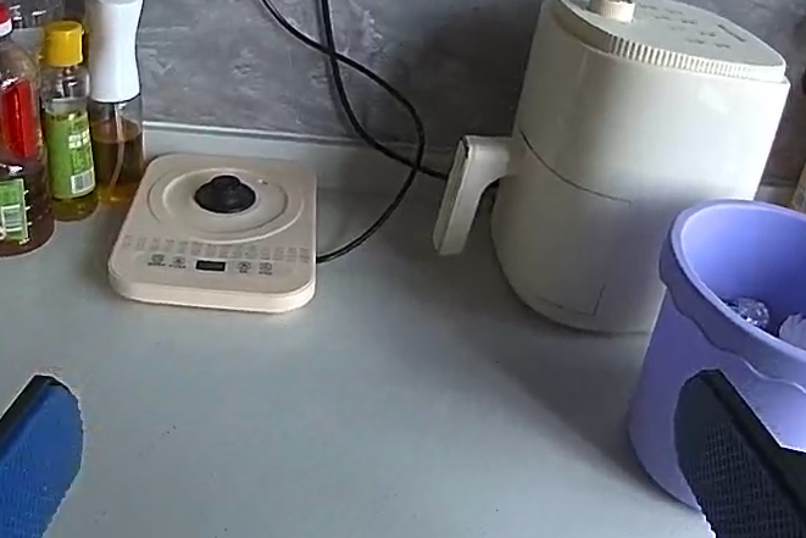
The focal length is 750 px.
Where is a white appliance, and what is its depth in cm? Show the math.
Pixel: (215, 229)
Endpoints: (123, 225), (314, 239)
Span in pixels = √((314 - 123)² + (239 - 225)²) = 192 px
True span ≈ 16.9 cm
Depth = focal length × true span / span in pixels = 750 × 16.9 / 192 = 66.0 cm
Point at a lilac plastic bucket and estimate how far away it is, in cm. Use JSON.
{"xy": [723, 251], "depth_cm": 51.6}
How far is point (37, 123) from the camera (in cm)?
59.1
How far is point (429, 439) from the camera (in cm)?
49.6
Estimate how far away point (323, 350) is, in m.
0.568
